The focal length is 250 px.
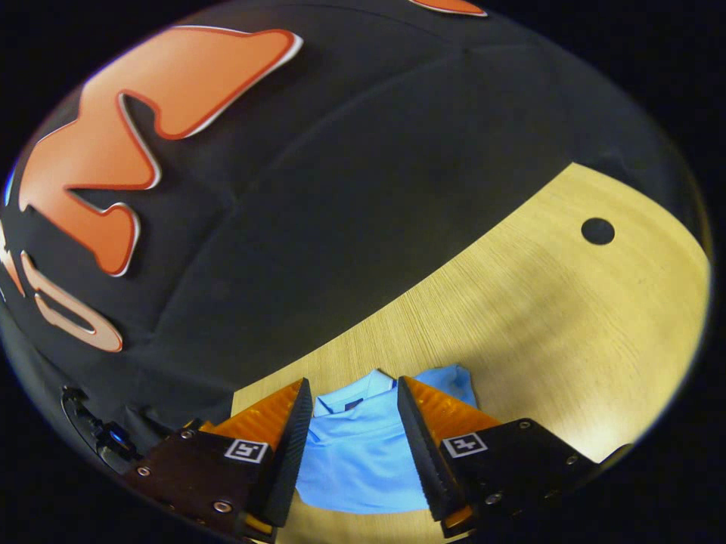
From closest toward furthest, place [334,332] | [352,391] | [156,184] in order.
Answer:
[156,184]
[352,391]
[334,332]

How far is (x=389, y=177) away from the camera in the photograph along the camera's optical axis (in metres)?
0.234

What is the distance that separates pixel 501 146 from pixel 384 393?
0.395 m

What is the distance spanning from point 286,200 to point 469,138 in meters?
0.215

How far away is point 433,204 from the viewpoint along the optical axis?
0.278 metres

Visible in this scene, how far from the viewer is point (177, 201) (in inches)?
6.83

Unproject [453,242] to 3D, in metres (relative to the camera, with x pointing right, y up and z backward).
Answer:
(0.136, 0.050, -0.346)

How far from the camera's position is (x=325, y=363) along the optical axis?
1.411 feet

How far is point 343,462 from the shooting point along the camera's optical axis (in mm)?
234

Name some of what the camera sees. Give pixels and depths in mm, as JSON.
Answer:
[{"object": "table", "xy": [541, 317], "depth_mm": 223}, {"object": "shirt", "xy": [351, 453], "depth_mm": 238}]

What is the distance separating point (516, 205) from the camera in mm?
324

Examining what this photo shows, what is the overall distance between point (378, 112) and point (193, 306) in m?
0.354

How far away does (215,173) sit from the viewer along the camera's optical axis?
17.3 centimetres

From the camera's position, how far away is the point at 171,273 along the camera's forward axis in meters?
0.229

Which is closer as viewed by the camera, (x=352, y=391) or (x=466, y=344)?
(x=466, y=344)

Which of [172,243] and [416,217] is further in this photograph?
[416,217]

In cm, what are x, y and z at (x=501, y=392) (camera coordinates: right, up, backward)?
(15.4, -14.6, -20.2)

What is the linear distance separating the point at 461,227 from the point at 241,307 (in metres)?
0.343
